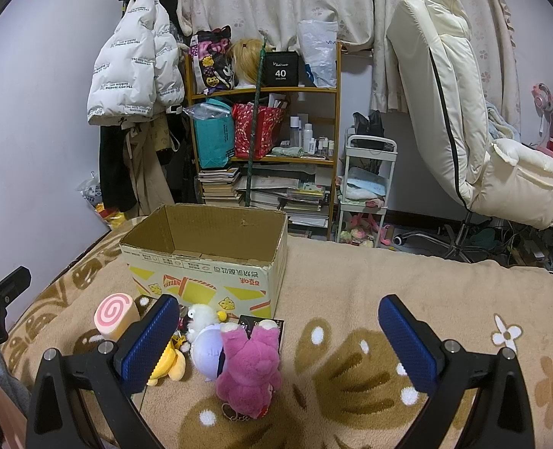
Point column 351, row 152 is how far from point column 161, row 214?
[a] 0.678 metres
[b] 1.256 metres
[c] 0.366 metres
a
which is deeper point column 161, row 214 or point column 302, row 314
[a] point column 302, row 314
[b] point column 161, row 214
b
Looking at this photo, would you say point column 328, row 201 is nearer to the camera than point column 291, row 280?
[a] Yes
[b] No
b
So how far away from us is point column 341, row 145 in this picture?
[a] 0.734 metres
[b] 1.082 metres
b
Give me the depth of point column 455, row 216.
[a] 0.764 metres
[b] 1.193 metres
b
